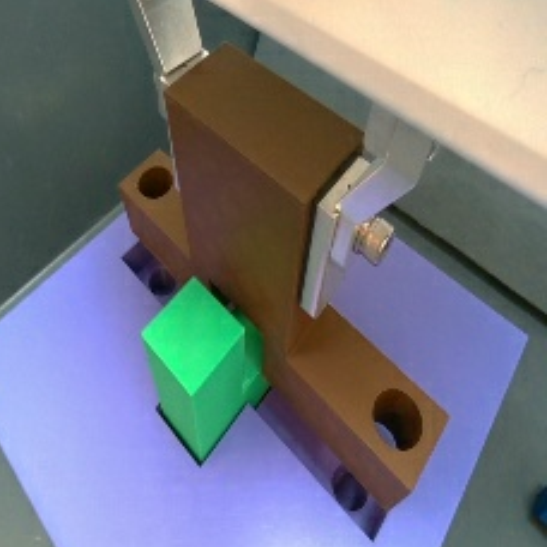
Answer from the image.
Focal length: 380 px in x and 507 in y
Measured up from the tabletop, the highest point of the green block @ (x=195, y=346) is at 4 inches.
